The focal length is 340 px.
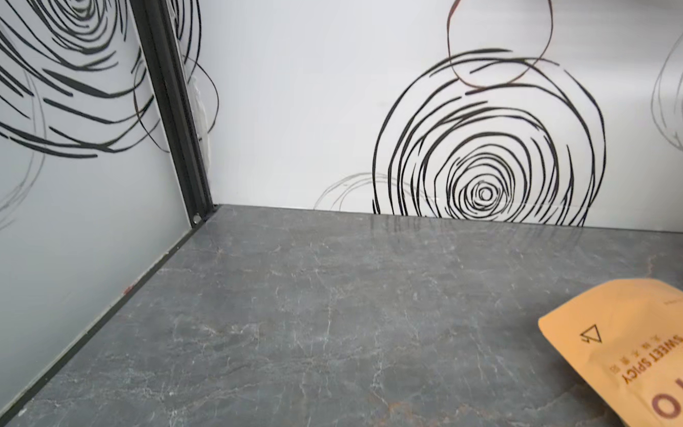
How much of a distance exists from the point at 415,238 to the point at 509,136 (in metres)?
0.190

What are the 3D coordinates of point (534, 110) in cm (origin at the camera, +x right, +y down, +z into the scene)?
(25.1, -12.3, 45.5)

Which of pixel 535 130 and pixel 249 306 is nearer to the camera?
pixel 249 306

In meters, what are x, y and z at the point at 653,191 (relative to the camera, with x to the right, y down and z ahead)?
(0.425, -0.027, 0.459)

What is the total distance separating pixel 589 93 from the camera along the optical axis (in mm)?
437

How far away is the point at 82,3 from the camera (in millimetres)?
380

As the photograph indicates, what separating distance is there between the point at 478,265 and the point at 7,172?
446 mm

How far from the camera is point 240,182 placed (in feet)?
1.828

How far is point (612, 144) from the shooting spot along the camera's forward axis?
1.479 ft

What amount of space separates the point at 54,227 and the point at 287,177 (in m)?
0.287

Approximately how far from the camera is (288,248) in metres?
0.409

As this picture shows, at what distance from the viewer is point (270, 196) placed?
0.555m

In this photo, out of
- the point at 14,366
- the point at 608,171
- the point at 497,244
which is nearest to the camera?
the point at 14,366

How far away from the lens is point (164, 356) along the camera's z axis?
271 mm

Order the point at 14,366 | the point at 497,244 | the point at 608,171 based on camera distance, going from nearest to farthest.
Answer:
1. the point at 14,366
2. the point at 497,244
3. the point at 608,171

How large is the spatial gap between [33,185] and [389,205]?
0.406 m

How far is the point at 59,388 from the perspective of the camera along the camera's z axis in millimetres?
248

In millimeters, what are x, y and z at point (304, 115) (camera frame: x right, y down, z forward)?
(-52, -126, 508)

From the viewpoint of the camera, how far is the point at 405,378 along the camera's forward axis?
0.248 meters

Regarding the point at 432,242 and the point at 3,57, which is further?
the point at 432,242

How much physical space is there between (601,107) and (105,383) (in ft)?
1.943

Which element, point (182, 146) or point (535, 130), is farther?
point (182, 146)

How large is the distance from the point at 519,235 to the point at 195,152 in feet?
1.535
